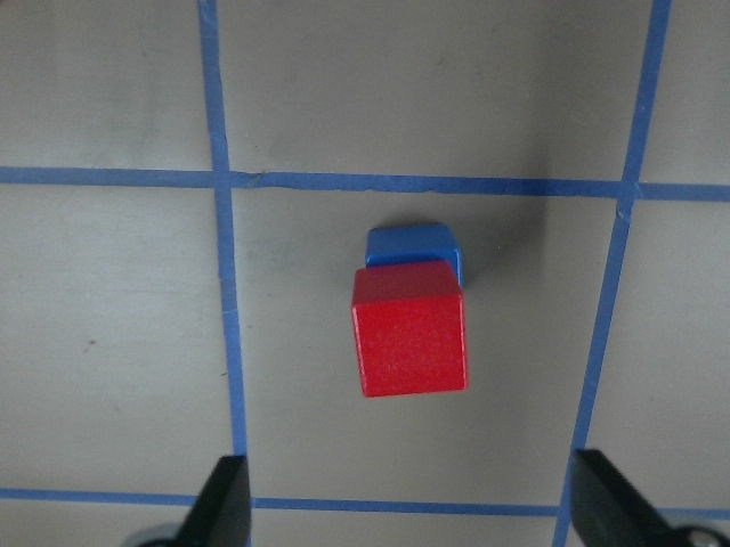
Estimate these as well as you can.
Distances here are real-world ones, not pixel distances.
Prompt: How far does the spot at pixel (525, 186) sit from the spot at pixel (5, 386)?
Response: 362mm

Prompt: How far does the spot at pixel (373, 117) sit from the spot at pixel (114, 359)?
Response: 228mm

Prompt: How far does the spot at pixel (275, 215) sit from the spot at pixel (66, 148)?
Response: 123mm

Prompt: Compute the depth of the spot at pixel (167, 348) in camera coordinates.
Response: 344mm

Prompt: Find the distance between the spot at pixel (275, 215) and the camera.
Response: 313mm

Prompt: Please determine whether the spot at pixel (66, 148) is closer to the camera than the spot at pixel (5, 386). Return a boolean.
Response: true

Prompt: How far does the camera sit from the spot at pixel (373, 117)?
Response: 294mm

